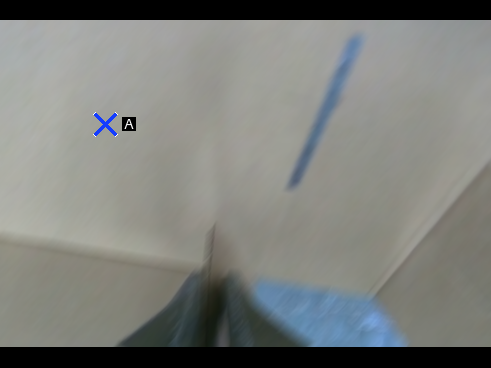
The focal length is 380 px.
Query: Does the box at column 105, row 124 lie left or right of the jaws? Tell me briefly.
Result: Going by the photo, left.
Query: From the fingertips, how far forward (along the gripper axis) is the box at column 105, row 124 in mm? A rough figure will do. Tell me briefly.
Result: 41 millimeters ahead.
